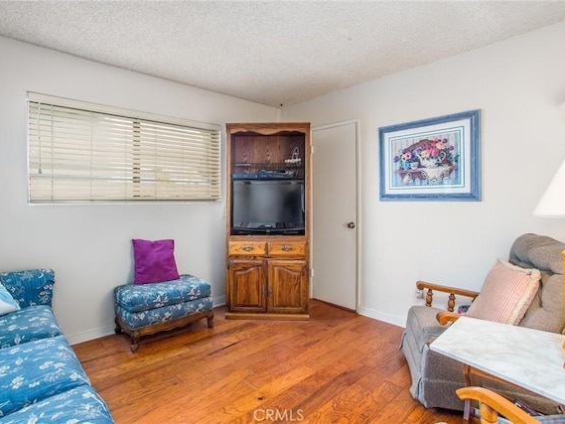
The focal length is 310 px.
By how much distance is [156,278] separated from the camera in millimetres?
2922

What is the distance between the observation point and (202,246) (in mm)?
3488

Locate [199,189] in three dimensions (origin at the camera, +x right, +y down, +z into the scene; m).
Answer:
(-0.96, -0.26, 3.49)

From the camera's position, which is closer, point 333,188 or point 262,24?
point 262,24

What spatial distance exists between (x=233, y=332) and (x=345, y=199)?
1858 millimetres

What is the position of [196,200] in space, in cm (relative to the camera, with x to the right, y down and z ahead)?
(-98, -14, 346)

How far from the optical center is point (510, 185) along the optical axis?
2.44 meters

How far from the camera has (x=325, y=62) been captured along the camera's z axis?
112 inches

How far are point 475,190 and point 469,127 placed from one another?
1.73ft

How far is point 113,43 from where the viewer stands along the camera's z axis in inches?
95.2

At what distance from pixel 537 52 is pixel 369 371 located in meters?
2.65

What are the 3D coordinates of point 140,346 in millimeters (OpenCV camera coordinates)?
(-1227, 1156, 2609)

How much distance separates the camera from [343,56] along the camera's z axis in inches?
107

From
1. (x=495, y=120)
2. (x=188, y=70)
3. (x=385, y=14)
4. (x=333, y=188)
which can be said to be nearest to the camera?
(x=385, y=14)

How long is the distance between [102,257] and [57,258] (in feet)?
1.15

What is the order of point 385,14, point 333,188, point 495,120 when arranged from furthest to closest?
point 333,188
point 495,120
point 385,14

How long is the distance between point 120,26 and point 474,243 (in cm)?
326

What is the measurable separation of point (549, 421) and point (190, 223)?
10.1 feet

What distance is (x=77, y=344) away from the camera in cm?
265

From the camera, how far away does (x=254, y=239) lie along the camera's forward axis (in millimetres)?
3231

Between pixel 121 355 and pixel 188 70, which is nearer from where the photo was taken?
pixel 121 355

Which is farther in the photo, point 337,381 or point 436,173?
point 436,173

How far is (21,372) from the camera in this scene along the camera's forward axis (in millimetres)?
1356
